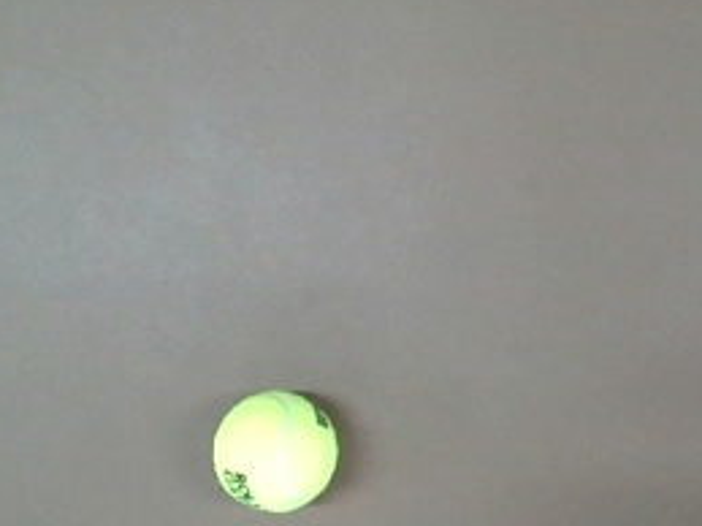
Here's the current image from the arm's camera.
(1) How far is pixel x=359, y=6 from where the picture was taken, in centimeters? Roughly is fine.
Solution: That's 63cm.
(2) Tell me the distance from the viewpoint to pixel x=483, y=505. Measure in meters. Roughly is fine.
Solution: About 0.62m from the camera.
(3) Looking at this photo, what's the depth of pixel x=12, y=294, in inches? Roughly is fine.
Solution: It's roughly 26in from the lens.
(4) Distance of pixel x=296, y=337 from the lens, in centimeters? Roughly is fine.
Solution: About 64cm from the camera.
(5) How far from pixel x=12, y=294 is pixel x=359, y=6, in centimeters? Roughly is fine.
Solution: That's roughly 27cm.
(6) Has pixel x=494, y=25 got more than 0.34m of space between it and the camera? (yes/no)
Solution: Yes.
